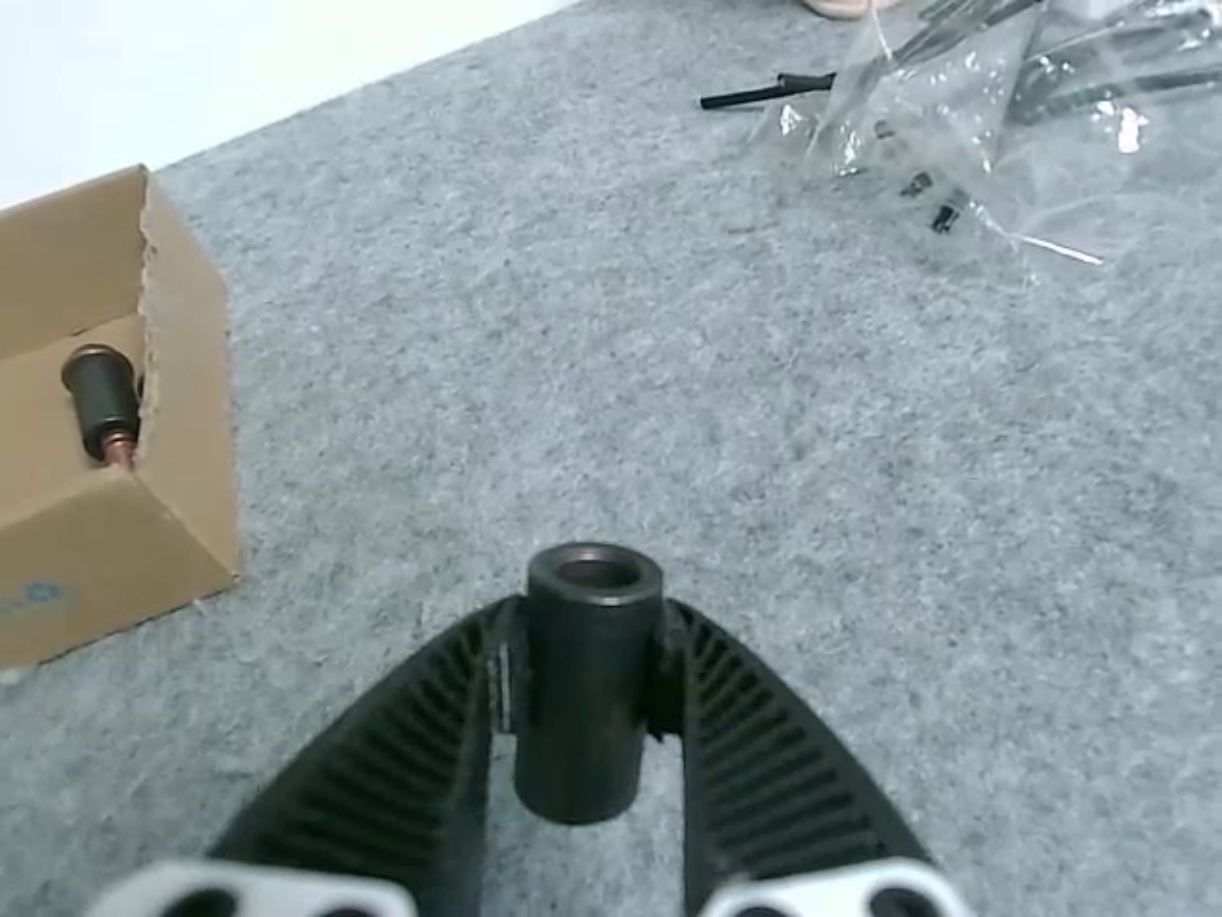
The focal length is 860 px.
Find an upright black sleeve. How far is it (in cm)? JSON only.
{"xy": [589, 669], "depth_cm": 12.3}
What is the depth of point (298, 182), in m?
0.368
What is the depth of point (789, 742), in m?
0.098
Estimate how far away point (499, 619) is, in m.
0.125
